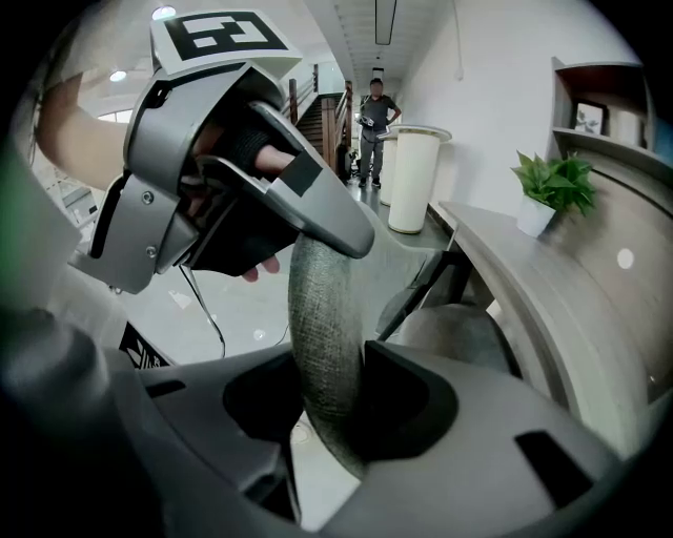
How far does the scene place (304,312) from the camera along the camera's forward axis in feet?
0.258

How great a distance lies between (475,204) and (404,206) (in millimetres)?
490

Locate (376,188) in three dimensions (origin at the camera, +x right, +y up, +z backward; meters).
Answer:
(0.601, 1.313, -2.568)

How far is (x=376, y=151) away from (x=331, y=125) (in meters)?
0.920

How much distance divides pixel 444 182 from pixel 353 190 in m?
1.488

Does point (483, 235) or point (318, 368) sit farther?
point (483, 235)

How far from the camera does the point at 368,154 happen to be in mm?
2333

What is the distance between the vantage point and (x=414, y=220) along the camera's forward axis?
111.8 cm

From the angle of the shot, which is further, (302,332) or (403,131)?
(403,131)

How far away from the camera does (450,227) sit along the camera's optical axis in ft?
3.687

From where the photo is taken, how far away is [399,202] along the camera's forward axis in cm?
110.3

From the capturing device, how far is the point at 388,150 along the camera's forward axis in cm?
140.7

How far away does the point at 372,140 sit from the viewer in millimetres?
2132

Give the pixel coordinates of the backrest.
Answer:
[322,316]

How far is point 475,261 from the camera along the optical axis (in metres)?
0.297

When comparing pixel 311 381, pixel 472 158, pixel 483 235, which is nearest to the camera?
pixel 311 381

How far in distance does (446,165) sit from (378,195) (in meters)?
1.097

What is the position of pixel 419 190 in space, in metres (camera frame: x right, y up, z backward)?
(0.533, 0.510, -0.981)
